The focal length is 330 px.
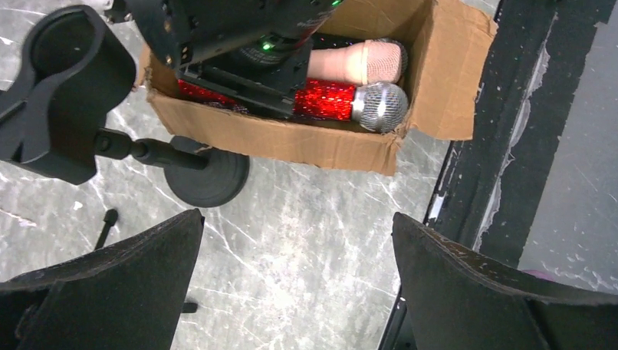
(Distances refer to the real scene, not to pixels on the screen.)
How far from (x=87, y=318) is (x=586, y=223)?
1.617 ft

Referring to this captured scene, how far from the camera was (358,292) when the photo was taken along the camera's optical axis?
1.338ft

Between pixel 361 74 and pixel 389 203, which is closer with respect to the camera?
pixel 361 74

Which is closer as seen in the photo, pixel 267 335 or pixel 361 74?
pixel 361 74

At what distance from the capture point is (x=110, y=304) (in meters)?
0.08

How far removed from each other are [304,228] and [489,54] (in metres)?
0.32

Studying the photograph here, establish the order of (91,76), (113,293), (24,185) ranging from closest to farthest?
(113,293)
(91,76)
(24,185)

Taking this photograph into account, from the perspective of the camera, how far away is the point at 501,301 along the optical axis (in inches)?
2.53

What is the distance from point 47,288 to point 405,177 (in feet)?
1.27

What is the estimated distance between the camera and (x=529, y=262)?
1.277ft

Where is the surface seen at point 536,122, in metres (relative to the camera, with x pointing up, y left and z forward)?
(0.063, -0.275, 0.397)

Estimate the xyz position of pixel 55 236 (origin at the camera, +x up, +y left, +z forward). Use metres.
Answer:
(-0.082, 0.342, 0.441)

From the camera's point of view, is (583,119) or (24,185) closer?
(583,119)

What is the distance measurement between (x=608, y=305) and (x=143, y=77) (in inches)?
13.39

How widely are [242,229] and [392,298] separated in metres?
0.21

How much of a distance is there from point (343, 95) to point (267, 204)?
0.17 m

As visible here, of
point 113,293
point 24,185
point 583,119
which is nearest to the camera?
point 113,293

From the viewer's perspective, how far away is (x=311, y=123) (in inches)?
13.50

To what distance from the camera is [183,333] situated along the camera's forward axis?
16.60 inches

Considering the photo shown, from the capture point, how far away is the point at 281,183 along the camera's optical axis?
1.383 feet

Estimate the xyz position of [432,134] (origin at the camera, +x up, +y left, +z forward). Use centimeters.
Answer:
(3.4, -10.5, 28.3)

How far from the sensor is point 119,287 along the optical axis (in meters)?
0.09

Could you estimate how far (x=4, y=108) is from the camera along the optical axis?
17.1 cm
